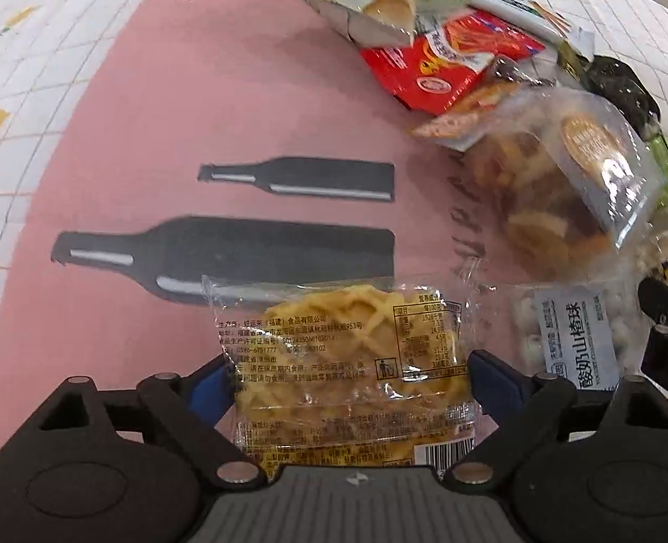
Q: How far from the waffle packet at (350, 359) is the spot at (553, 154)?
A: around 109 millimeters
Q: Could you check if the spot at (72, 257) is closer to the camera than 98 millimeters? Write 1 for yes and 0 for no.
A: 0
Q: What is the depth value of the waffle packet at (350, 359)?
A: around 132 millimeters
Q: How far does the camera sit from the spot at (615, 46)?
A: around 254 millimeters
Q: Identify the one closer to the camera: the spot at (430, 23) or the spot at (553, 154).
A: the spot at (553, 154)
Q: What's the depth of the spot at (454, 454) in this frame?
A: around 122 millimeters
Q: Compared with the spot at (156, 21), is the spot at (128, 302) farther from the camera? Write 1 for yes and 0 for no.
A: 0
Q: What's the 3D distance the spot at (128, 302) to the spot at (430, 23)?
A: around 235 millimeters
